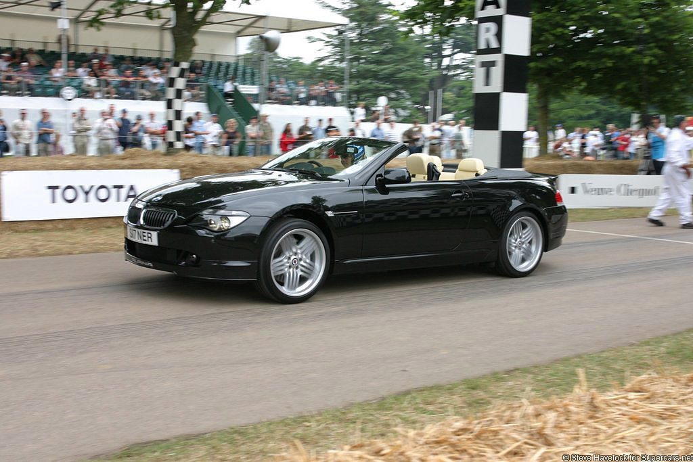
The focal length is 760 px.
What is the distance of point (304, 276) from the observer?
6.76 meters

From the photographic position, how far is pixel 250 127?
711 inches

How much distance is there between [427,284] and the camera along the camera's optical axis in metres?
7.84

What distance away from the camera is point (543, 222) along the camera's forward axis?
8633 millimetres

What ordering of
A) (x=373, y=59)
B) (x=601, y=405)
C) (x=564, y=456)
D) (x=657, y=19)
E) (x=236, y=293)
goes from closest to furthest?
(x=564, y=456), (x=601, y=405), (x=236, y=293), (x=657, y=19), (x=373, y=59)

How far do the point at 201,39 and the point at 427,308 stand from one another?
3021cm

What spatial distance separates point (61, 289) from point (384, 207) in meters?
3.15

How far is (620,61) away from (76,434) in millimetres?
21057

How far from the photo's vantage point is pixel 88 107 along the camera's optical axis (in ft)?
68.6

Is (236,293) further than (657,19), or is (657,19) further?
(657,19)

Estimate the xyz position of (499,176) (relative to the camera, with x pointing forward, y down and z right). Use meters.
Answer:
(8.37, -0.60, 1.69)

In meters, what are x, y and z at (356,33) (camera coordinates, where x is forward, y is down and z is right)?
(47.56, -12.43, 0.62)

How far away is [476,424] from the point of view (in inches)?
135

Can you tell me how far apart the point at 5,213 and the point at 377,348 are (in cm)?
740

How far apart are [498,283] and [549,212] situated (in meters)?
1.21

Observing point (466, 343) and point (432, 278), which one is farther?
point (432, 278)

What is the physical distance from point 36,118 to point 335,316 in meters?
14.7

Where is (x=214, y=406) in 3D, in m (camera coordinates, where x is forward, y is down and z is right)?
(4.17, 0.97, -0.73)

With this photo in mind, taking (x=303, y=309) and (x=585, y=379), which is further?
(x=303, y=309)

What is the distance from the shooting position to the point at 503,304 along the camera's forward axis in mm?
7066

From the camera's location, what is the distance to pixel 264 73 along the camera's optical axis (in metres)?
18.0

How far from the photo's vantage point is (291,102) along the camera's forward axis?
24766 millimetres

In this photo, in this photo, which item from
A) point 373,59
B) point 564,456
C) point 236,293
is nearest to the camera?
point 564,456
